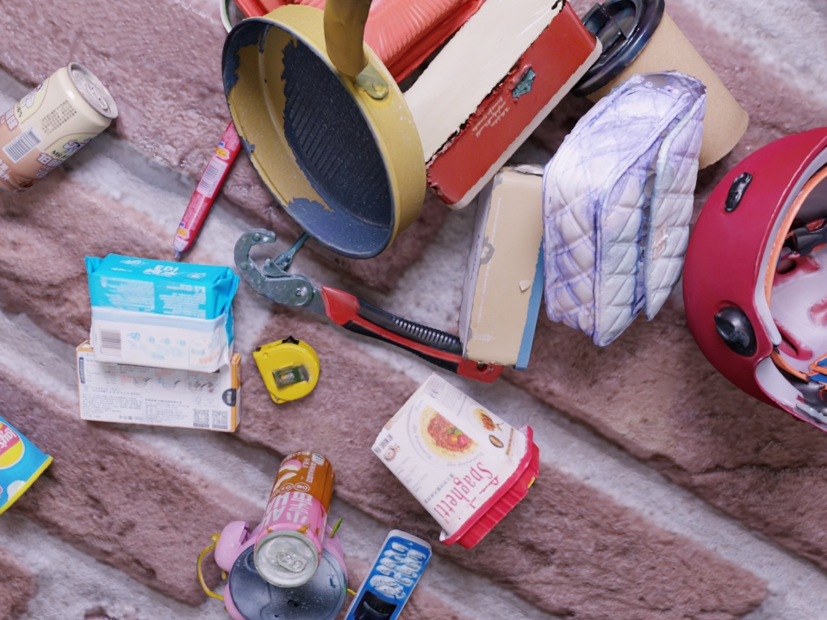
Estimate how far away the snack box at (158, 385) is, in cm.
75.7
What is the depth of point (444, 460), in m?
0.67
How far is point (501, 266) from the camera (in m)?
0.64
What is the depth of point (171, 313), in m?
0.68
